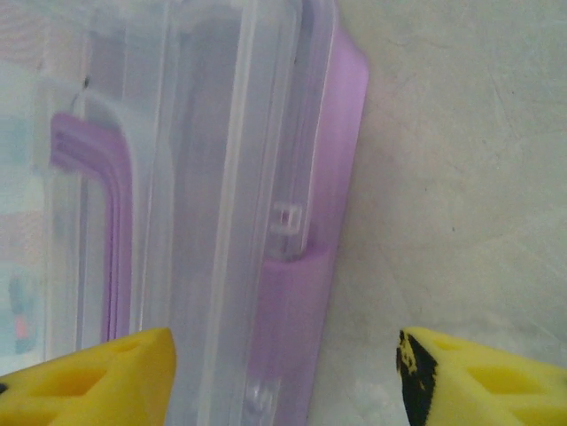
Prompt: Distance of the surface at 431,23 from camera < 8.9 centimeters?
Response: no

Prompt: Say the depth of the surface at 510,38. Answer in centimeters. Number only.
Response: 15.3

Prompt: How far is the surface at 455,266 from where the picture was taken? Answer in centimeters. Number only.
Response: 17.1

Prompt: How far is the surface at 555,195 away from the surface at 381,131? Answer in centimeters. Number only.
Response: 8.2

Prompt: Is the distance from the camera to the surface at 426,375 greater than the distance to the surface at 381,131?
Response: no

